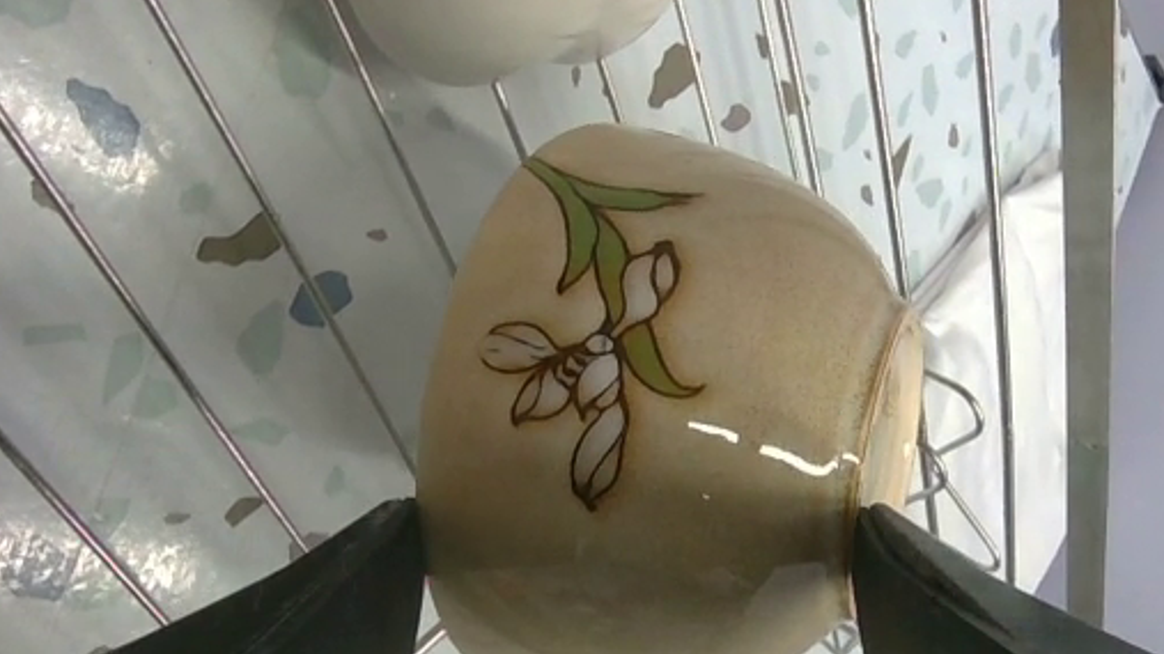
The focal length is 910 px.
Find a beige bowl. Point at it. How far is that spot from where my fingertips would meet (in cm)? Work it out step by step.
Where the fingertips would meet: pixel (636, 519), depth ≈ 14.9 cm
Beige bowl: pixel (676, 386), depth ≈ 12.5 cm
Forward = object depth - fingertip depth = 12.5 - 14.9 = -2.4 cm
Right of the fingertips ≈ 0.6 cm
Down from the fingertips ≈ -2.1 cm
Distance = sqrt(forward^2 + right^2 + down^2) = sqrt((-2.4)^2 + 0.6^2 + (-2.1)^2) = 3.2 cm
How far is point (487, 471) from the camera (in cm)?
12.9
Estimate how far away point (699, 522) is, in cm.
12.6
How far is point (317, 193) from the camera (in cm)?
20.5
